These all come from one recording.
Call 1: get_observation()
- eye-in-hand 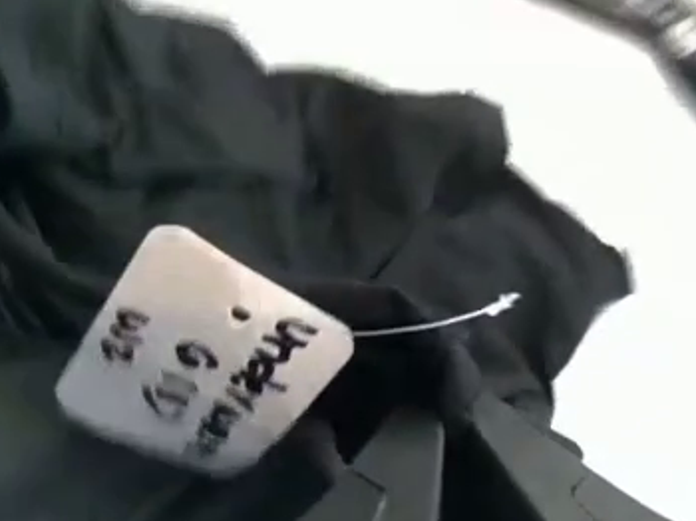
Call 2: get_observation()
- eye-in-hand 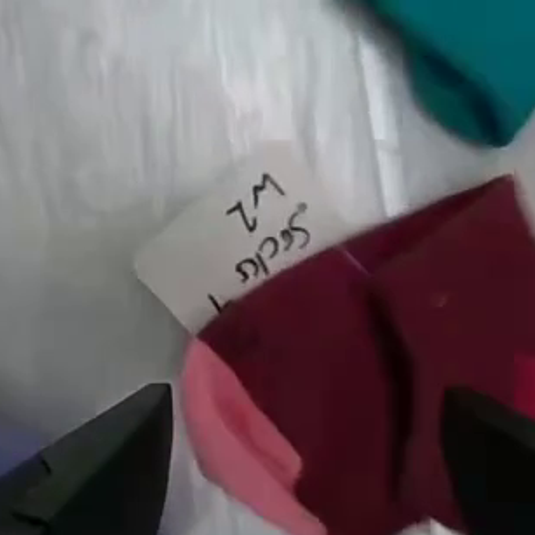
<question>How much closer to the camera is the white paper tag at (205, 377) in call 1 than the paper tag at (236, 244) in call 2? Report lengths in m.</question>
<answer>0.023 meters</answer>
